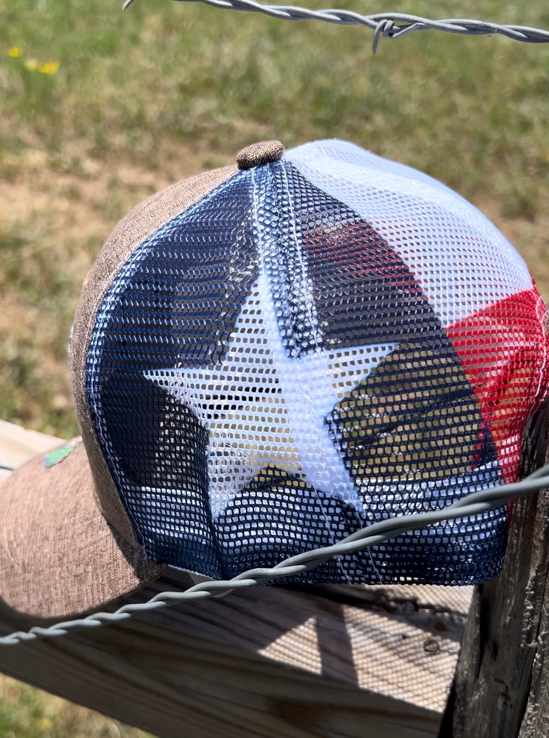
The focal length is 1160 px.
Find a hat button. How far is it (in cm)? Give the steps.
Location: (259, 154)
Opposite edges: (236, 161), (283, 146)
Size in the image = √((283 − 236)² + (161 − 146)²) = 49 px
True size ≈ 1.7 cm
Depth = focal length × true size ÷ size in the image = 1160 × 1.7 ÷ 49 = 40.2 cm
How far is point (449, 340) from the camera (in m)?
0.34
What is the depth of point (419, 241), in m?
0.36
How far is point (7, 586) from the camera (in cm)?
43.2
